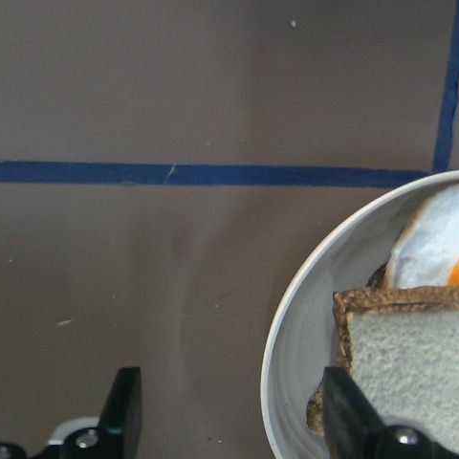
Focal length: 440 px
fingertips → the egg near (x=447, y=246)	131 mm
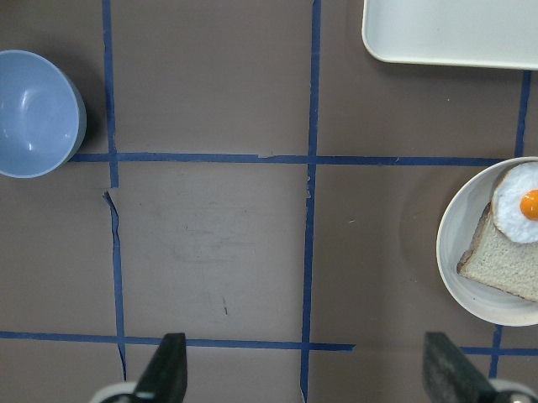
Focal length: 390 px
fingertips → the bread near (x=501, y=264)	393 mm
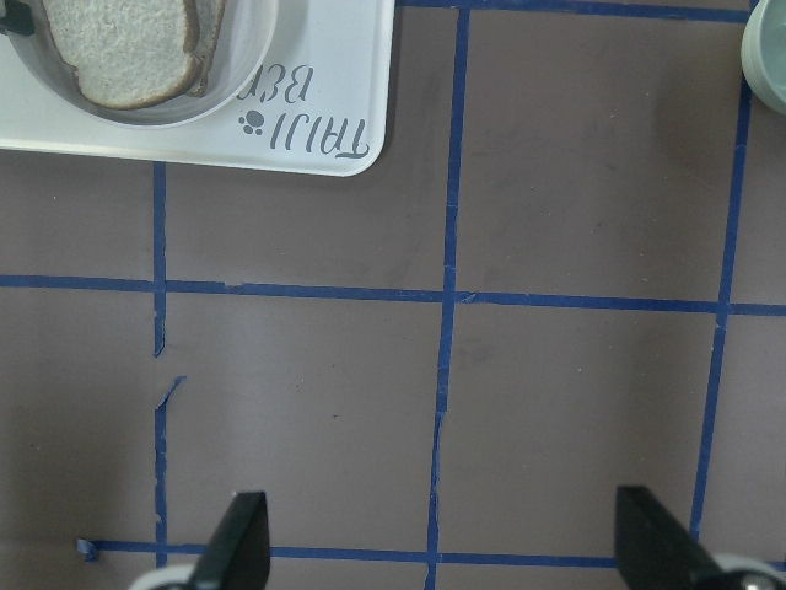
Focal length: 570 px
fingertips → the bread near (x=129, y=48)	416 mm
